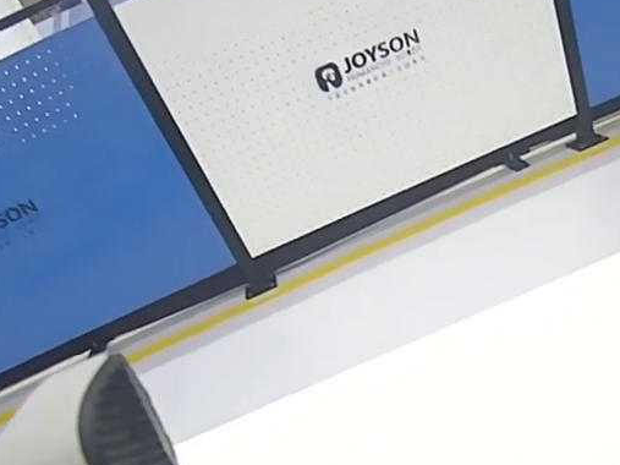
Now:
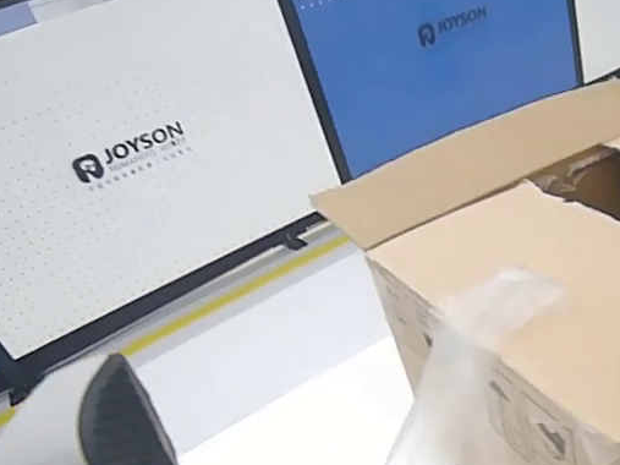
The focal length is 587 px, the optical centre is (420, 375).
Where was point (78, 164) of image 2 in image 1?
[320, 73]
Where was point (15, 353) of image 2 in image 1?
[253, 251]
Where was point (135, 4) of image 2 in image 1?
out of view
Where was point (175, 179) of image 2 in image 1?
[405, 90]
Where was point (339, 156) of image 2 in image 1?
[575, 65]
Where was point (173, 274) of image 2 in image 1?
[393, 189]
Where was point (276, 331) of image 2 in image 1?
[489, 252]
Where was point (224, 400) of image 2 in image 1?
[429, 316]
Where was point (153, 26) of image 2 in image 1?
out of view
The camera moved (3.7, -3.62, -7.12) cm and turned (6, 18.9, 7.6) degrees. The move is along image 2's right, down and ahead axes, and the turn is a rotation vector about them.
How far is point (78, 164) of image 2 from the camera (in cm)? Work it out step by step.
In image 1: (320, 73)
Lens distortion: too large to triangulate
Depth ≈ 196.5 cm
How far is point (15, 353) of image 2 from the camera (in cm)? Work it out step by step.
In image 1: (253, 251)
Lens distortion: too large to triangulate
Depth ≈ 206.2 cm
